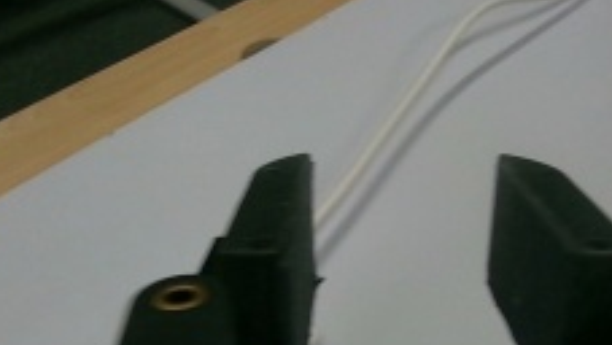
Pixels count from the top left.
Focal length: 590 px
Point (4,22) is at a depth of 187 cm.
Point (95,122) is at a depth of 44 cm.
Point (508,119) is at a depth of 39 cm.
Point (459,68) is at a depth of 43 cm.
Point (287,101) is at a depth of 42 cm.
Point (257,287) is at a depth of 8 cm.
